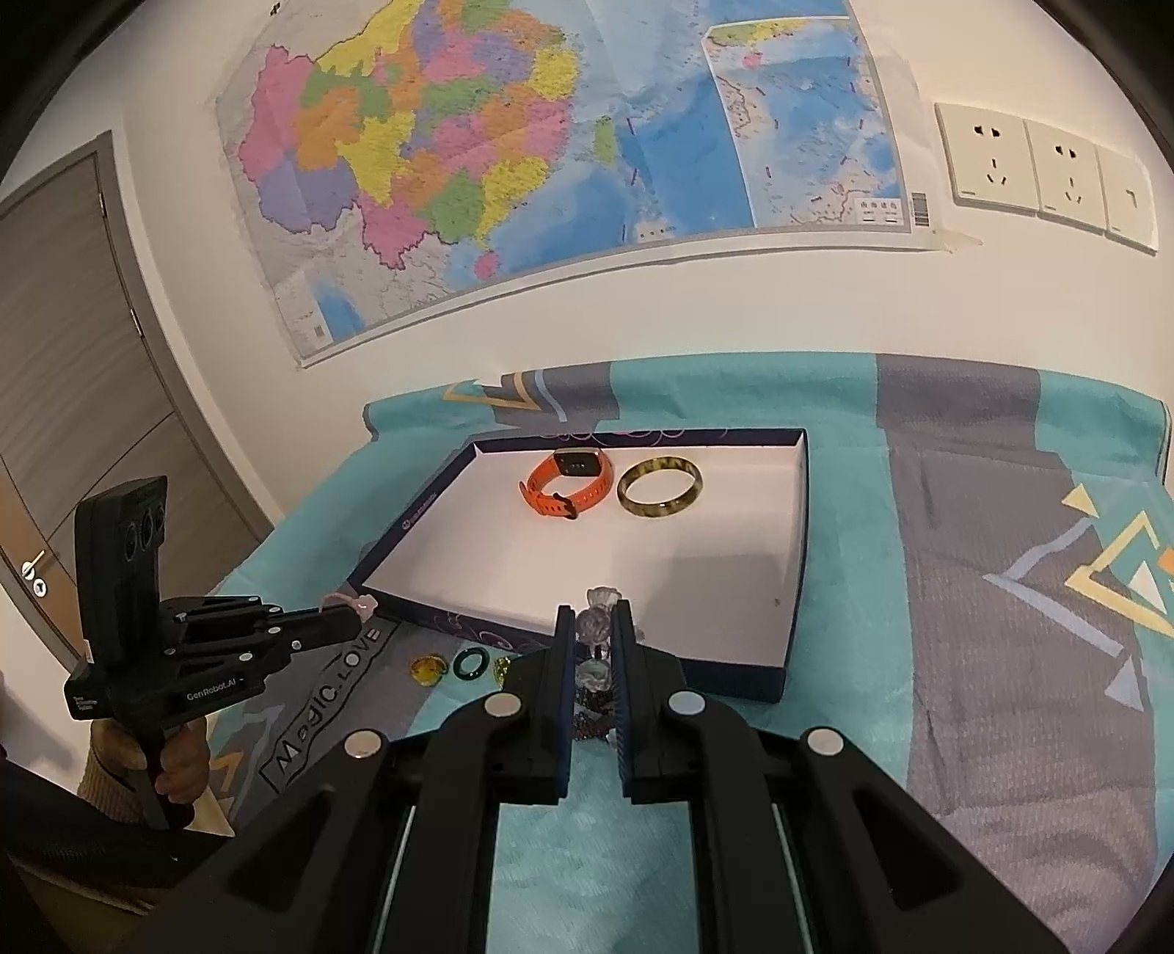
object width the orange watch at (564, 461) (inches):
2.7
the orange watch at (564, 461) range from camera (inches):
14.4
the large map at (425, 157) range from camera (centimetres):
35.3
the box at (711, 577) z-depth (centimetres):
25.0
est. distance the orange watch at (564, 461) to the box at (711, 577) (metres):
0.167
